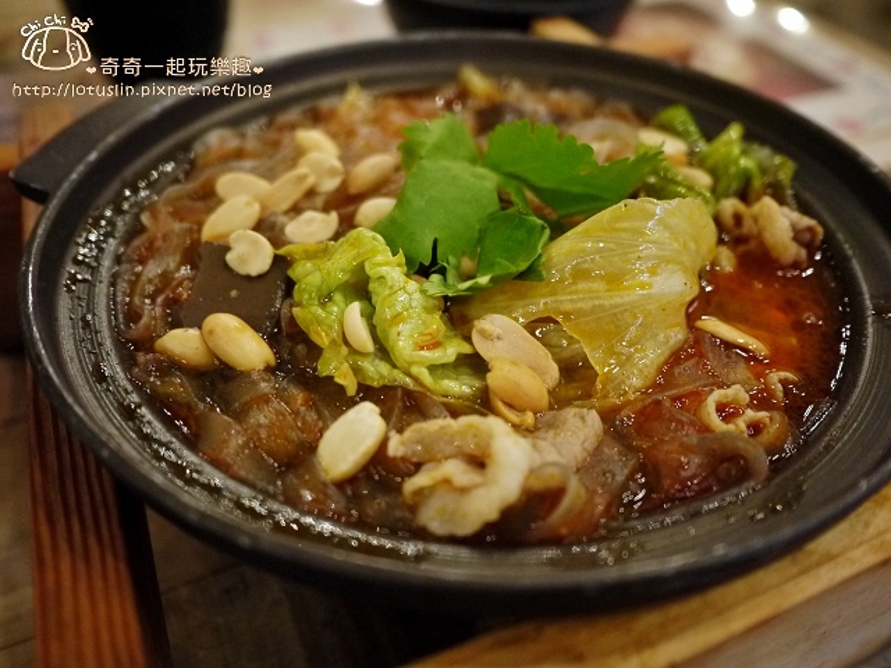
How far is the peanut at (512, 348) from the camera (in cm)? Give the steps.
Opposite edges: (471, 331), (558, 368)
True size ≈ 1.7 cm
Apparent size = √((558 - 471)² + (368 - 331)²) = 95 px
Focal length ≈ 720 px
Depth = focal length × true size / apparent size = 720 × 1.7 / 95 = 12.9 cm
